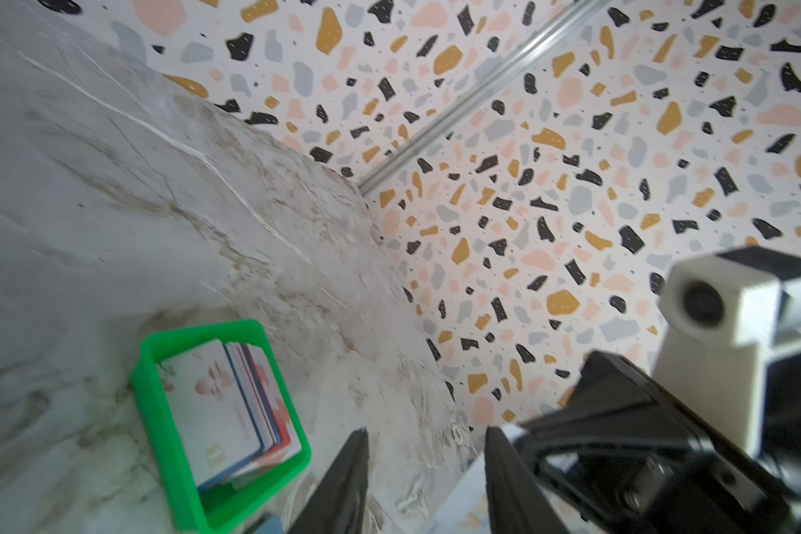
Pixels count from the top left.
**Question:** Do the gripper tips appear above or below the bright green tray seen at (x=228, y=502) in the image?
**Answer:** above

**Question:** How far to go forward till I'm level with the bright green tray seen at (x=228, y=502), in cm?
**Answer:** 7

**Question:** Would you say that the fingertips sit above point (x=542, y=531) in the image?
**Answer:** yes

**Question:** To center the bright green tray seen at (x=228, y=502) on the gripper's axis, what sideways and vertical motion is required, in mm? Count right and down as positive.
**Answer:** (-144, 154)

